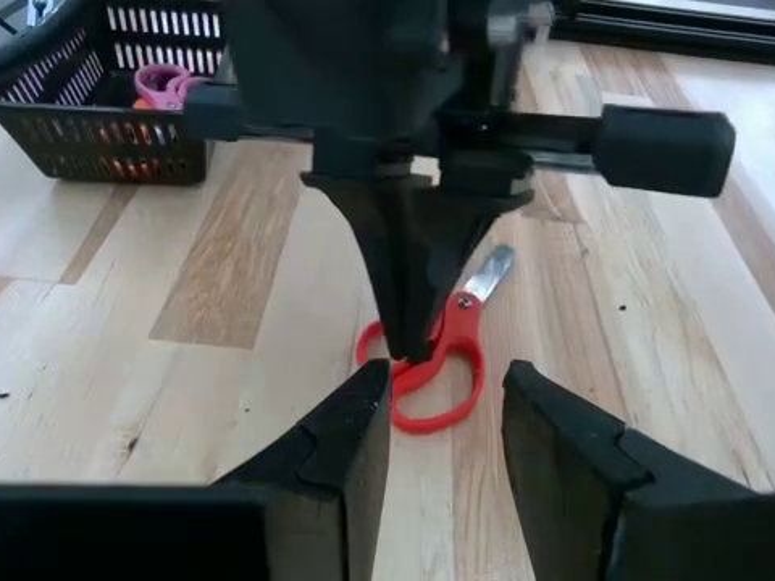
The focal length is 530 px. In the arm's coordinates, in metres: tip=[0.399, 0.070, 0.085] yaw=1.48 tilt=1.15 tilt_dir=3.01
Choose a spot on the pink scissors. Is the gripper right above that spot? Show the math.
Pink scissors: pixel (165, 81)
Going straight down, the gripper lands at: (400, 551)
Offset right in the picture ≈ -0.171 m
Offset up in the picture ≈ 0.310 m
Picture right, in the arm's axes = (cos(yaw), sin(yaw)) = (cos(1.48), sin(1.48)) = (0.091, 0.996)
Picture up, in the arm's axes = (-sin(yaw), cos(yaw)) = (-0.996, 0.091)
Move = offset right × picture right + offset up × picture up = -0.171 × (0.091, 0.996) + 0.310 × (-0.996, 0.091) = (-0.324, -0.142) m
Goal = tip + move = (0.399, 0.070) + (-0.324, -0.142) = (0.075, -0.072) m
Distance to move = √((-0.324)² + (-0.142)²) = 0.354 m
Lined up (within 0.02 m)? 0.354 ≥ 0.02, so no
